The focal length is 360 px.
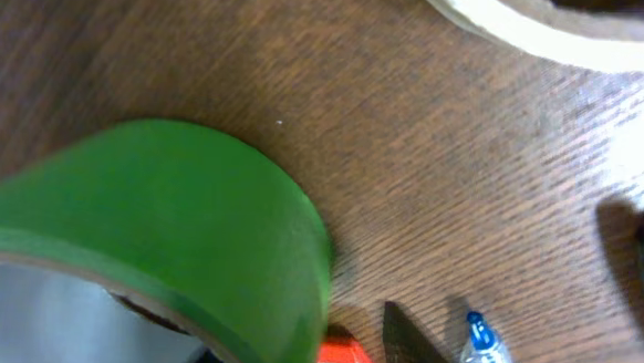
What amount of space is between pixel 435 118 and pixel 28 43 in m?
0.105

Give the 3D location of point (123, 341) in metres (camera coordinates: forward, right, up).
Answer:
(0.117, -0.065, -0.053)

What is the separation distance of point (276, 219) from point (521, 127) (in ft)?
0.198

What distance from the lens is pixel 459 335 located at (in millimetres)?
113

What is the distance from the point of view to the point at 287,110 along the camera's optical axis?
9.0cm

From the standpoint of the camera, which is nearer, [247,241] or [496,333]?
[247,241]

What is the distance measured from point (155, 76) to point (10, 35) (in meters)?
0.040

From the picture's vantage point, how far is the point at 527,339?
0.109 meters

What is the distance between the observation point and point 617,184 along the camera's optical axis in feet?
0.278

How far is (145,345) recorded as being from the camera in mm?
119

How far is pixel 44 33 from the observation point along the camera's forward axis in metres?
0.091

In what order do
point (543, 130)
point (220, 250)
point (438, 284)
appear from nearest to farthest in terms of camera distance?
point (220, 250) → point (543, 130) → point (438, 284)

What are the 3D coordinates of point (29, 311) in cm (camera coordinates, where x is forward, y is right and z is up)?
(9.9, -8.1, -3.6)

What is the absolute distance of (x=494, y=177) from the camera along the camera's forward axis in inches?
3.50

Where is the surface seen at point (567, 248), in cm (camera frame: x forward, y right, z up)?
(9.4, 6.5, -1.8)

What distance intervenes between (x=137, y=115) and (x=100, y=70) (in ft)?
0.046

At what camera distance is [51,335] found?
4.08 inches

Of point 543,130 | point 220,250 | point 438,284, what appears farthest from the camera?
point 438,284

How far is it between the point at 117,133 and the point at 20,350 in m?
0.068

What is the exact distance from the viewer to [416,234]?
9.9cm

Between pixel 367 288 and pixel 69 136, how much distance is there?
99 millimetres

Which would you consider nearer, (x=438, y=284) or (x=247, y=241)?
(x=247, y=241)

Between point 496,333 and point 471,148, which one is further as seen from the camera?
point 496,333
